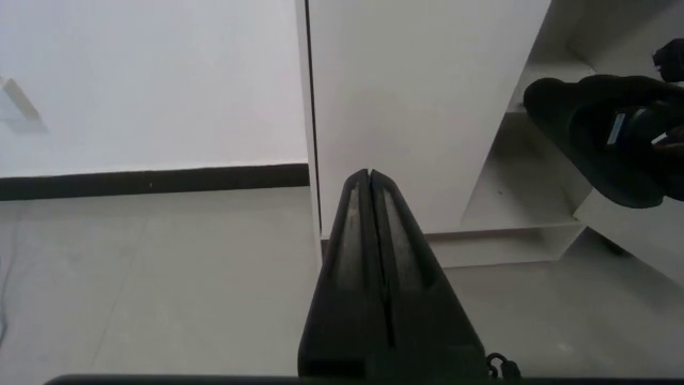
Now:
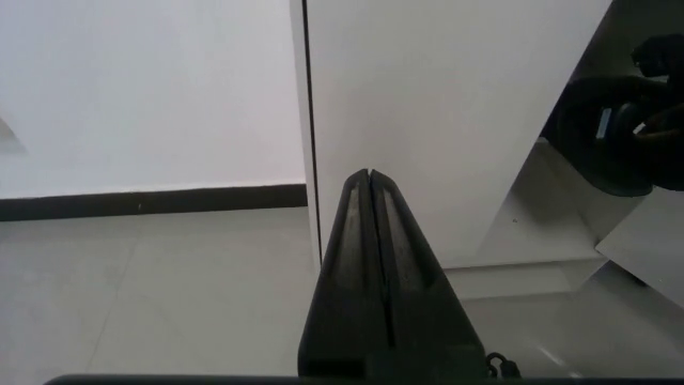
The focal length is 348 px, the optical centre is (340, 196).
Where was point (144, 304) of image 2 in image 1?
[156, 273]
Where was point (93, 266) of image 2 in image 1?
[106, 240]
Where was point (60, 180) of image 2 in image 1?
[76, 159]
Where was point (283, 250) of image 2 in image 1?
[285, 225]
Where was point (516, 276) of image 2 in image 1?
[502, 247]
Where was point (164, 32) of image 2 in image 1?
[177, 17]
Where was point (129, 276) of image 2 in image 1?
[141, 249]
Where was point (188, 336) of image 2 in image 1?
[197, 301]
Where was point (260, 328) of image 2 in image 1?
[264, 294]
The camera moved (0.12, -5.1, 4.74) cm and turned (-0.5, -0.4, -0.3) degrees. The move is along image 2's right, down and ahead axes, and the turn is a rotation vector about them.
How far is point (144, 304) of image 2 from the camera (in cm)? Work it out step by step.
Match in image 1: (156, 273)
Lens distortion: small
Corrected for the turn = (156, 273) rotated by (0.5, 0.4, 0.3) degrees = (159, 269)
Shift in y = 269 - 304 = -35 px
Pixels from centre = 269 - 196 = 73 px
Depth = (focal length * move down - pixels from centre * move ahead) / shift = (348 * (-5.1) - 73 * 4.74) / (-35) = (-1774.8 - 346.02) / (-35) = -2120.82 / (-35) = 60.6 cm
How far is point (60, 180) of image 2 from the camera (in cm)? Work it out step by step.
Match in image 1: (76, 159)
Lens distortion: small
Corrected for the turn = (76, 159) rotated by (0.5, 0.4, 0.3) degrees = (80, 155)
Shift in y = 155 - 180 = -25 px
Pixels from centre = 155 - 196 = -41 px
Depth = (focal length * move down - pixels from centre * move ahead) / shift = (348 * (-5.1) - (-41) * 4.74) / (-25) = (-1774.8 - (-194.34)) / (-25) = -1580.46 / (-25) = 63.2 cm
